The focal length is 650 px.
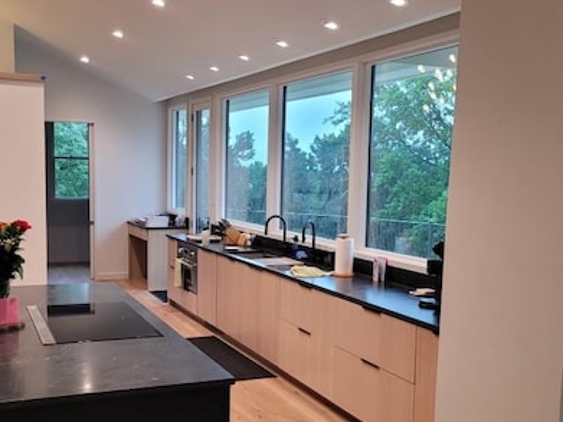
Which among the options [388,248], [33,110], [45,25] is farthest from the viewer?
[45,25]

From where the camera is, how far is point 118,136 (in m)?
8.93

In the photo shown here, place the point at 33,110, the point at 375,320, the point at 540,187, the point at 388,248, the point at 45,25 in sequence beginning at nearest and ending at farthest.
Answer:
the point at 540,187, the point at 375,320, the point at 388,248, the point at 33,110, the point at 45,25

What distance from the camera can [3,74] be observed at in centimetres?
561

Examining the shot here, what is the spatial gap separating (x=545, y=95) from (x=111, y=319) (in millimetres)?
2058

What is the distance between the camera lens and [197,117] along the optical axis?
8.26 metres

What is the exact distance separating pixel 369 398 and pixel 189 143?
5358mm

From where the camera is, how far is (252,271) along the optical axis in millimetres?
5265

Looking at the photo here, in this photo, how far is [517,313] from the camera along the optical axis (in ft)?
7.37

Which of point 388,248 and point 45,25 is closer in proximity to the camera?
point 388,248

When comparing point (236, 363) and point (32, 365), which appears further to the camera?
point (236, 363)

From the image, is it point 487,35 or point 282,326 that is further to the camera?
point 282,326

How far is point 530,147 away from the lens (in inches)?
87.8

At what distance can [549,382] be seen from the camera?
2.11m

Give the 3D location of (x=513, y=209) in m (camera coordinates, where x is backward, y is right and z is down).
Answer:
(-2.29, 0.80, 0.00)

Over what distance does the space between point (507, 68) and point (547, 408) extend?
3.81ft

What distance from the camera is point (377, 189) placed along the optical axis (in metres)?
4.85

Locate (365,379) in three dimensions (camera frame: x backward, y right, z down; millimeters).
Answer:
(-3692, 479, 968)

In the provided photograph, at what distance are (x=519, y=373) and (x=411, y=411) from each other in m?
1.17

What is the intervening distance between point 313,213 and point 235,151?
196cm

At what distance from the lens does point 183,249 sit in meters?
6.92

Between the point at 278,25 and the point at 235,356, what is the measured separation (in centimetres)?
264

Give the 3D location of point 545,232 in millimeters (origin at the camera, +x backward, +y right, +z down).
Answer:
(-2154, 855, 73)
